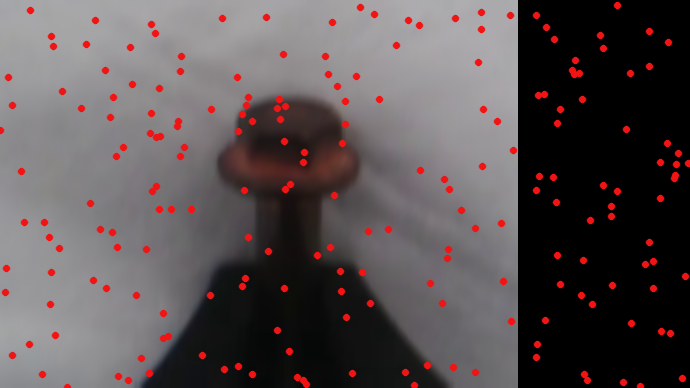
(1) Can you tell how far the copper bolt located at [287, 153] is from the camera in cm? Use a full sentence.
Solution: Relative to the camera, the copper bolt located at [287, 153] sits at a depth of 9.8 cm.
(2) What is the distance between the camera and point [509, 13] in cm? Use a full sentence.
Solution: The estimated depth of point [509, 13] from the camera is 11.4 cm.
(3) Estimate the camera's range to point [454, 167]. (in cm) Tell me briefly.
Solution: Looking through the camera, point [454, 167] is about 12.3 cm away.
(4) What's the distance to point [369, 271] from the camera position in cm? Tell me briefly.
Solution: Point [369, 271] sits 12.9 cm from the camera.
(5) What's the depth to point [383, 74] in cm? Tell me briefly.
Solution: Point [383, 74] lies at roughly 11.6 cm from the camera.
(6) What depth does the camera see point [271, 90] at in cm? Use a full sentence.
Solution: Relative to the camera, point [271, 90] sits at a depth of 11.5 cm.
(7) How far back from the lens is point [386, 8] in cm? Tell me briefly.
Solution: In camera coordinates, point [386, 8] has a depth of 11.2 cm.
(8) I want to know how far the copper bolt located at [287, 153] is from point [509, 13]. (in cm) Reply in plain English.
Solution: Straight-line distance, the copper bolt located at [287, 153] to point [509, 13]: 4.6 cm.
